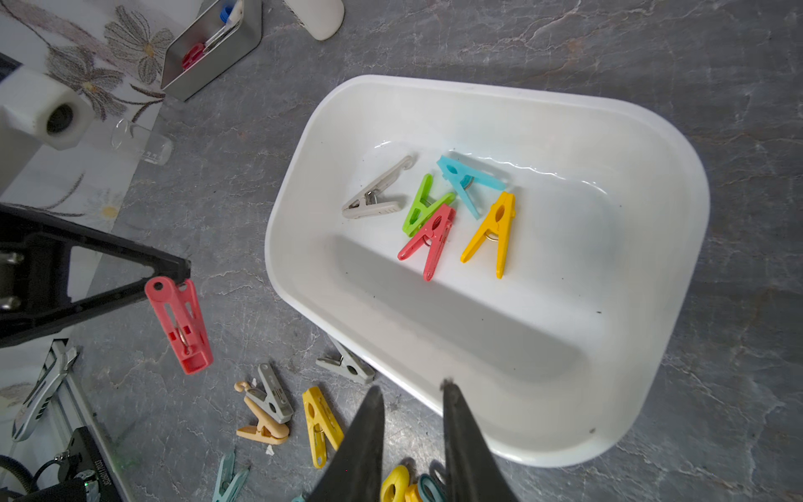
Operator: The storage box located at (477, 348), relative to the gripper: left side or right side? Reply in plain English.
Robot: I'm going with right.
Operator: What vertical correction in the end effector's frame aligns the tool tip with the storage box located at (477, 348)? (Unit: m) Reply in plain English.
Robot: Move the gripper 0.060 meters down.
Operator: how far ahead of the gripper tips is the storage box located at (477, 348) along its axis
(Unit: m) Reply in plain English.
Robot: Something like 0.083 meters.
